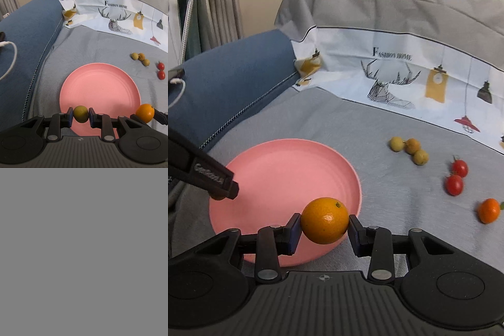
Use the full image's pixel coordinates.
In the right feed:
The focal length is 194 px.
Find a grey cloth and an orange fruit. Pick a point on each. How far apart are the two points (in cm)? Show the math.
Grey cloth: pixel (392, 206), depth: about 25.3 cm
Orange fruit: pixel (324, 223), depth: about 12.2 cm
Offset in the image plane: about 9.3 cm
Depth offset = 25.3 - 12.2 = 13.1 cm
Total distance = sqrt(offset in the image plane^2 + depth offset^2) = sqrt(9.3^2 + 13.1^2) = 16.1 cm
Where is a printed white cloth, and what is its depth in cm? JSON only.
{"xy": [404, 77], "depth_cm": 47.3}
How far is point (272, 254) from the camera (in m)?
0.07
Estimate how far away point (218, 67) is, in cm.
29.0
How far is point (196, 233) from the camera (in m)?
0.21
